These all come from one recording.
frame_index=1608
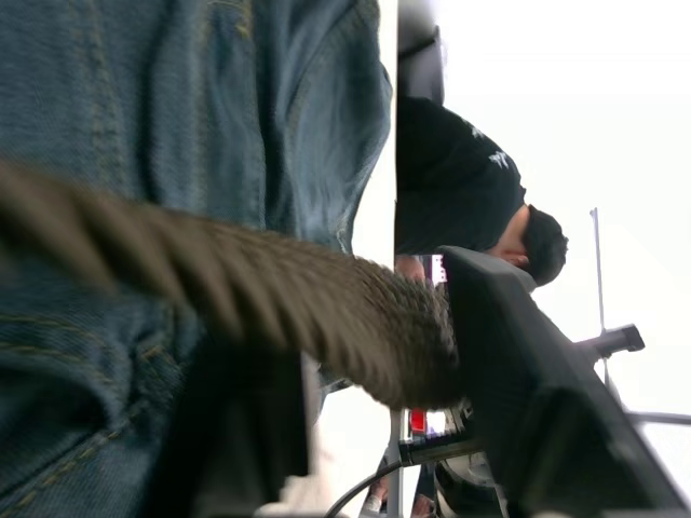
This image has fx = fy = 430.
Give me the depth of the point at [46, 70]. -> 4.2 in.
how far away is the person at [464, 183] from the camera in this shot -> 36.6 in.
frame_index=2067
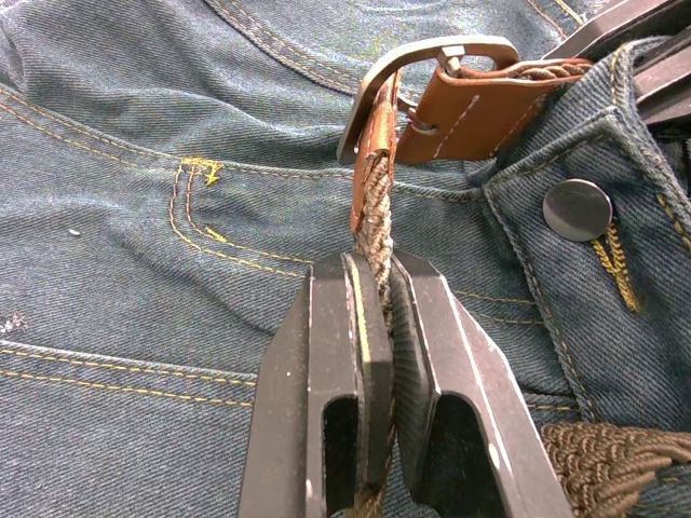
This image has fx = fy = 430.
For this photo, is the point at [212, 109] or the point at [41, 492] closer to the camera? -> The point at [41, 492].
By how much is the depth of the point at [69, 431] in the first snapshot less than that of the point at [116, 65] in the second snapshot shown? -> 1.2 in.
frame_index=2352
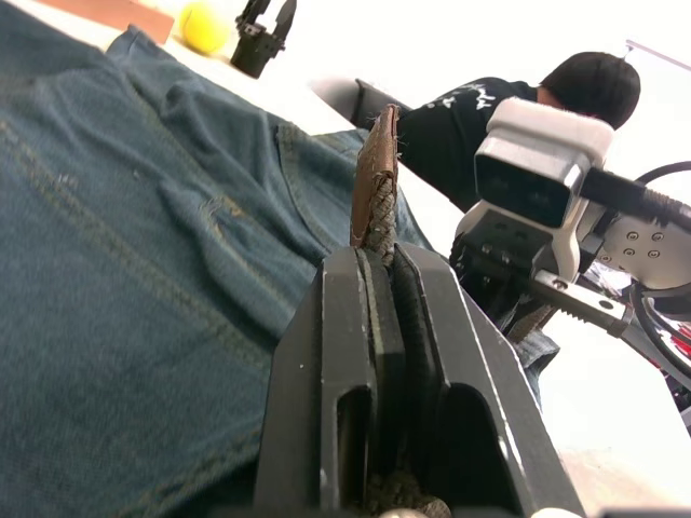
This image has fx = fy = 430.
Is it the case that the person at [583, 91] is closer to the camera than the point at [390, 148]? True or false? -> False.
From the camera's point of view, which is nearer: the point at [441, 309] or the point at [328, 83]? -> The point at [441, 309].
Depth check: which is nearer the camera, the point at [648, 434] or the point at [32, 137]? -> The point at [32, 137].
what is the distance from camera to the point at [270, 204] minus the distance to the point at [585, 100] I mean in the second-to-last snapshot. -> 1.1 in.
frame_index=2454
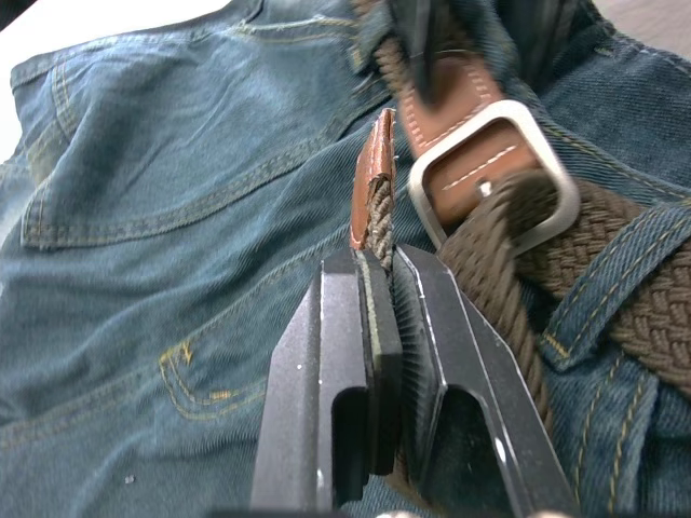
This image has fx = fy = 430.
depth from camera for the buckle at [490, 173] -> 4.6 in.
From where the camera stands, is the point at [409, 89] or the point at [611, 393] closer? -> The point at [611, 393].
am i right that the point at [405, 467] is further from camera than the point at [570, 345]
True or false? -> False.
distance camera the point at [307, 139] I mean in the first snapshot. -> 9.7 in.
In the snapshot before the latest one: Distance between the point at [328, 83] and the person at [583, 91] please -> 23.1 in.
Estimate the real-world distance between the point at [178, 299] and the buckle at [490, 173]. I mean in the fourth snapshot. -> 4.8 in.
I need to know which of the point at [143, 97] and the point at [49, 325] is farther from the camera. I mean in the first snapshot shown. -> The point at [143, 97].
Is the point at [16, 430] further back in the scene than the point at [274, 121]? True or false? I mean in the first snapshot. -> False.
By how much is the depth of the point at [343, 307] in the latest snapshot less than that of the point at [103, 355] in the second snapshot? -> 1.3 in.
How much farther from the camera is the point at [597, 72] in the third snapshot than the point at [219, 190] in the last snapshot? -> 30.2 in.
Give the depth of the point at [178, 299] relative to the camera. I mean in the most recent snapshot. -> 6.5 in.
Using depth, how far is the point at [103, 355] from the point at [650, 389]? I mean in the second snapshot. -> 4.8 in.
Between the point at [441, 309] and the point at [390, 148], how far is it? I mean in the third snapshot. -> 2.0 in.
